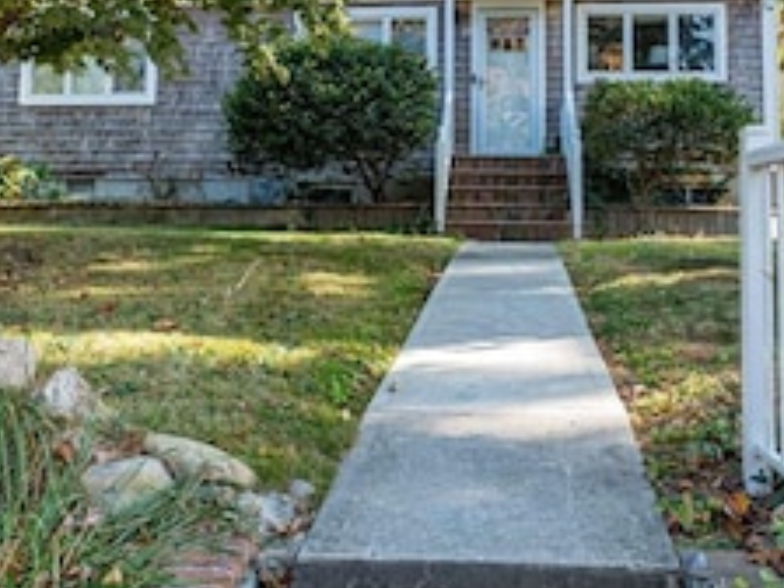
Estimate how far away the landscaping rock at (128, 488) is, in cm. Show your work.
Endpoints: (88, 499), (170, 471)
Actual size ≈ 19.4 cm
Size in pixels = √((170 - 88)² + (499 - 471)²) = 87 px
Focal length ≈ 1000 px
Distance from the camera = focal length × actual size / size in pixels = 1000 × 19.4 / 87 = 223.0 cm
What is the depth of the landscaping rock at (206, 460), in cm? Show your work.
Endpoints: (140, 443), (257, 479)
Actual size ≈ 30.1 cm
Size in pixels = √((257 - 140)² + (479 - 443)²) = 122 px
Distance from the camera = focal length × actual size / size in pixels = 1000 × 30.1 / 122 = 246.7 cm
